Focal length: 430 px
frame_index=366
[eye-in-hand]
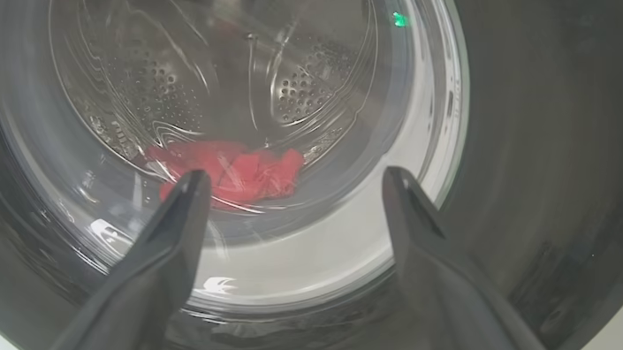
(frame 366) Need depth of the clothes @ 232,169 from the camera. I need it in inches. about 16.4 inches
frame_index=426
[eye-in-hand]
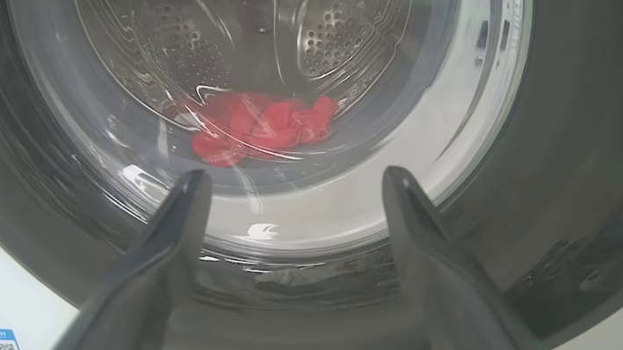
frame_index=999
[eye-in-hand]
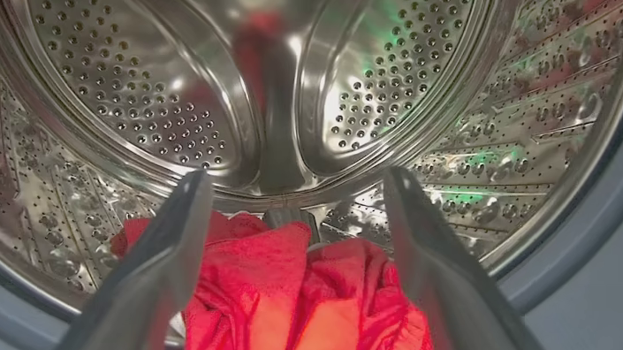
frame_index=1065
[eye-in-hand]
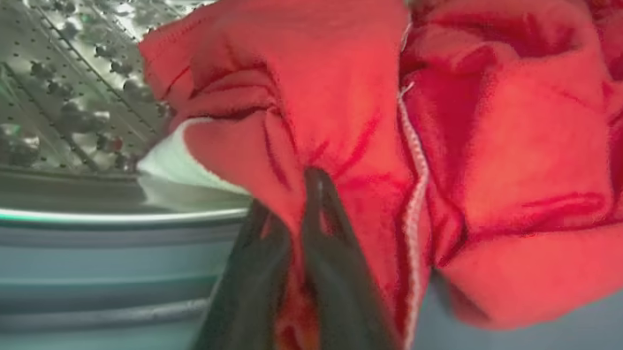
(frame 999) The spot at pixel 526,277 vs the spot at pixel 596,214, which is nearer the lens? the spot at pixel 596,214
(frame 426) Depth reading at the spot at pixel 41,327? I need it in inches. about 17.3 inches
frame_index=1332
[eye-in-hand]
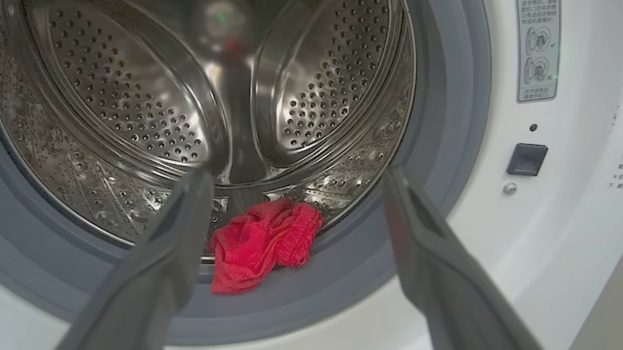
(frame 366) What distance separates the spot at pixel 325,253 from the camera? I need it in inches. about 16.1 inches
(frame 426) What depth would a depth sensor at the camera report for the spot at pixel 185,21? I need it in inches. about 13.5 inches
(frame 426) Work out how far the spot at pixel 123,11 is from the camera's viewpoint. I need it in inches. about 12.8 inches
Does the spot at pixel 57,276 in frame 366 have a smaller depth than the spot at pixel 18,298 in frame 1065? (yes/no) no
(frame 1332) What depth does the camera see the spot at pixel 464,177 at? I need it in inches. about 10.9 inches
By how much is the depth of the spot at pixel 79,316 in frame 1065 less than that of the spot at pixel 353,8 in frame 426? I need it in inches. 8.2 inches
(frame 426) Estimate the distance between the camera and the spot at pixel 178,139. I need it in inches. about 14.9 inches
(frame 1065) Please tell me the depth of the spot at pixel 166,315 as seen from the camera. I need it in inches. about 5.5 inches
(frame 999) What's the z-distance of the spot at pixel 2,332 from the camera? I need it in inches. about 7.8 inches
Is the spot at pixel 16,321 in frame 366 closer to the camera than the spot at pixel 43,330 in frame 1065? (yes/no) no
